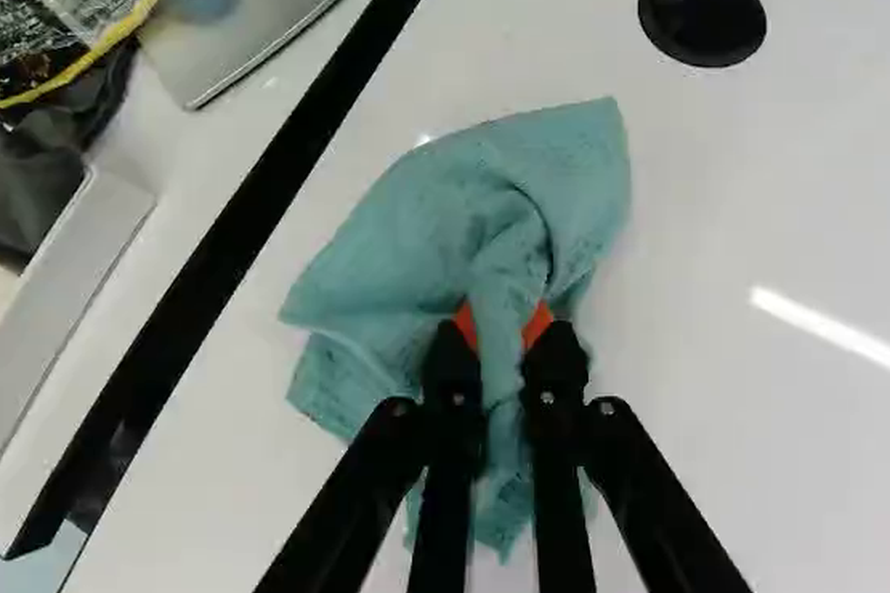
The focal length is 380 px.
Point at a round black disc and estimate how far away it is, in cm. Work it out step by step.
Pixel: (701, 15)
Edge pixels: (639, 16), (764, 16)
Size in pixels = 764 - 639 = 125 px
Physical size: about 8.8 cm
Depth = focal length * physical size / size in pixels = 380 * 8.8 / 125 = 26.8 cm
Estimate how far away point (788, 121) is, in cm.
24.4
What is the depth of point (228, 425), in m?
0.197
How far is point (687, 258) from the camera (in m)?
0.220
